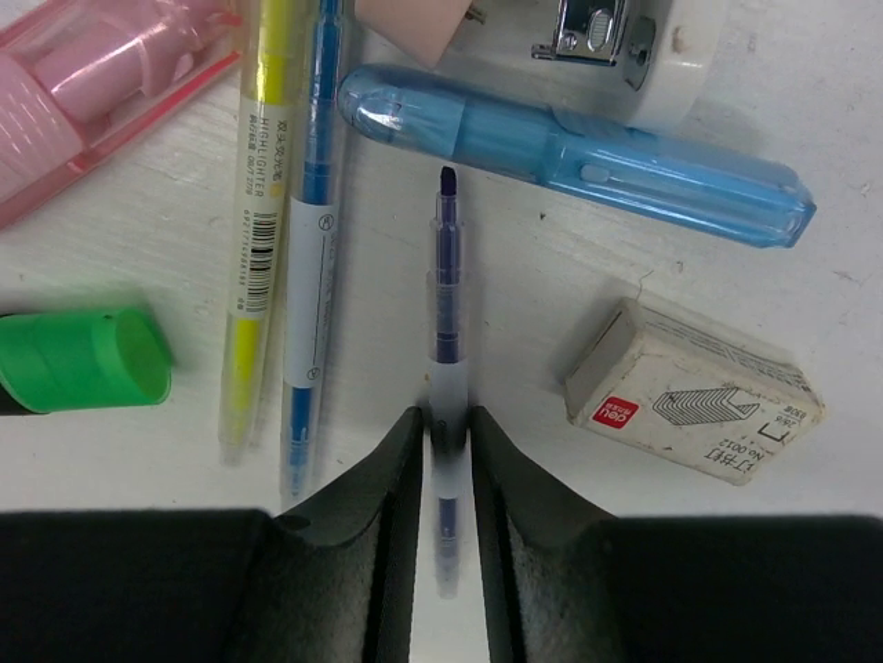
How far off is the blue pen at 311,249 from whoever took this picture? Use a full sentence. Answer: From where the picture was taken, the blue pen at 311,249 is about 4.7in away.
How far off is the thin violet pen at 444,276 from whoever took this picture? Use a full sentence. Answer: From where the picture was taken, the thin violet pen at 444,276 is about 4.8in away.
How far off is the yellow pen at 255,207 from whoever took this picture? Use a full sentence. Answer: From where the picture was taken, the yellow pen at 255,207 is about 4.4in away.
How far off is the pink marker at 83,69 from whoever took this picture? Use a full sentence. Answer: From where the picture was taken, the pink marker at 83,69 is about 3.8in away.
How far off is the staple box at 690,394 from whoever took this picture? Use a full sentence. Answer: From where the picture was taken, the staple box at 690,394 is about 4.9in away.
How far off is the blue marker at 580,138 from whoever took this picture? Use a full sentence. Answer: From where the picture was taken, the blue marker at 580,138 is about 3.6in away.
